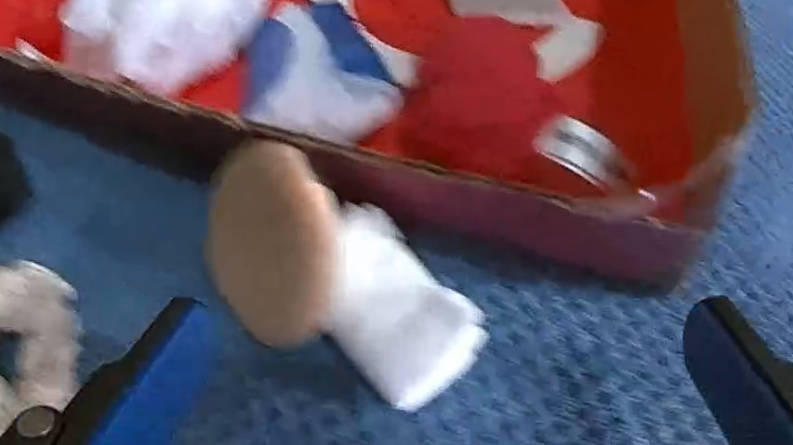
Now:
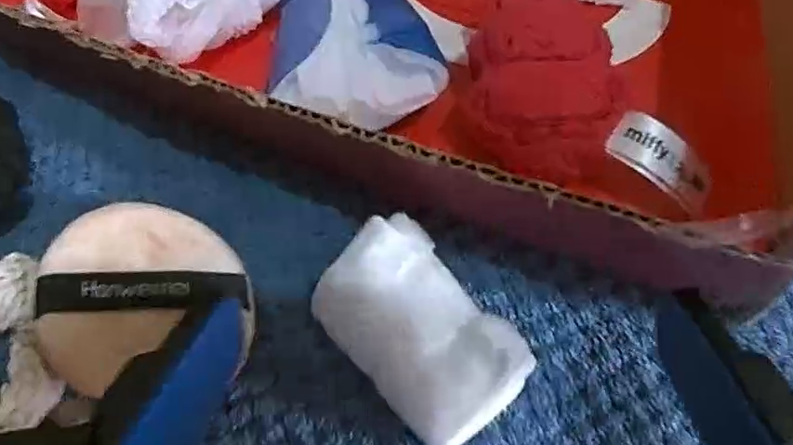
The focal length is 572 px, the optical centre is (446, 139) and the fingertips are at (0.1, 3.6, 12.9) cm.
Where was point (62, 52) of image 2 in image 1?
[56, 90]
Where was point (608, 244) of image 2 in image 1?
[542, 230]
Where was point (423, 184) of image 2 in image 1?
[381, 188]
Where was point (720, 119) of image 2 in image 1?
[644, 121]
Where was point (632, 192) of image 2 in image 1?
[562, 184]
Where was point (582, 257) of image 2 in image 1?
[521, 244]
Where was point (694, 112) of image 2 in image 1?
[621, 117]
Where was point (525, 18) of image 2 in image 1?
[468, 43]
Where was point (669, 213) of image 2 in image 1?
[589, 195]
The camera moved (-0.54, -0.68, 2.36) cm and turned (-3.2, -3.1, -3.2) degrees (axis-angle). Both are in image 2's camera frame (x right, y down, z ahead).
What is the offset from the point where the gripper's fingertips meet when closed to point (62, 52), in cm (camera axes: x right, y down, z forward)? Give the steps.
Match in image 1: (56, 90)
Lens distortion: too large to triangulate
Depth ≈ 15.3 cm
Right of the camera ≈ -12.4 cm
Down from the camera ≈ -2.8 cm
Offset = (right, down, depth) - fingertips = (-12.4, -2.8, 15.3) - (0.1, 3.6, 12.9) = (-12.5, -6.4, 2.4) cm
Between the fingers? no
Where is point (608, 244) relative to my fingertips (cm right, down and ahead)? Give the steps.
Match in image 1: (542, 230)
Lens distortion: too large to triangulate
Depth ≈ 11.4 cm
Right of the camera ≈ 3.4 cm
Down from the camera ≈ 2.2 cm
Offset = (right, down, depth) - fingertips = (3.4, 2.2, 11.4) - (0.1, 3.6, 12.9) = (3.3, -1.4, -1.5) cm
Between the fingers? no
